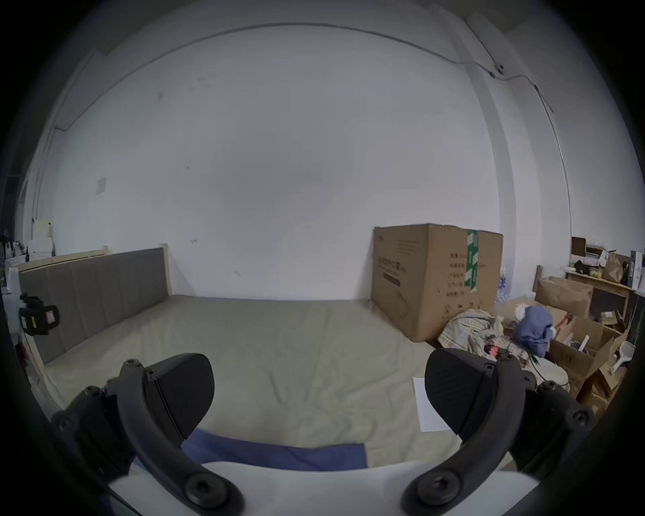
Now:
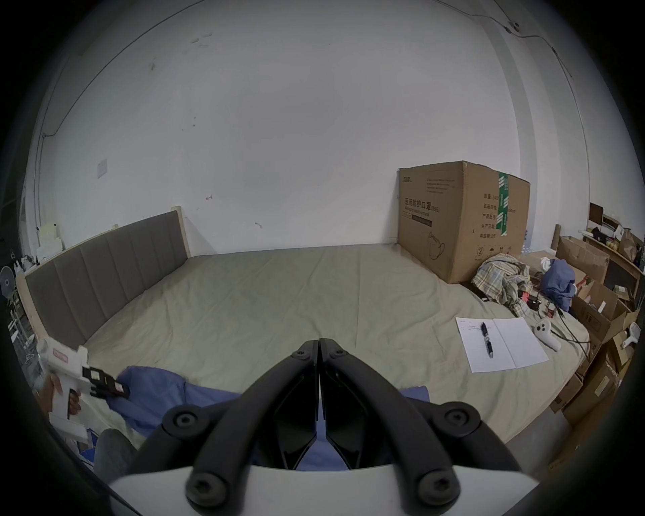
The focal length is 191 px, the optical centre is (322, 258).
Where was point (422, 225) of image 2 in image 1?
[392, 284]
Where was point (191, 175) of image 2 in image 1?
[181, 215]
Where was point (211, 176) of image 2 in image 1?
[199, 221]
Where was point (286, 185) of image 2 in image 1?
[266, 239]
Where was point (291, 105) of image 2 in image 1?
[278, 161]
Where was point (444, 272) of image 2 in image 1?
[410, 331]
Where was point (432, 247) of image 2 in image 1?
[400, 306]
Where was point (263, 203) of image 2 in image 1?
[243, 254]
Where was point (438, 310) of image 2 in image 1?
[396, 370]
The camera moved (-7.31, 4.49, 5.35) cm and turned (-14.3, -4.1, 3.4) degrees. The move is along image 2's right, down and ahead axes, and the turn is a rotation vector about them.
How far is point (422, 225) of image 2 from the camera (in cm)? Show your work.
In image 1: (392, 284)
Lens distortion: too large to triangulate
Estimated depth ≈ 88.3 cm
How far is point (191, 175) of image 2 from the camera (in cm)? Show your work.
In image 1: (181, 215)
Lens distortion: too large to triangulate
Estimated depth ≈ 102.4 cm
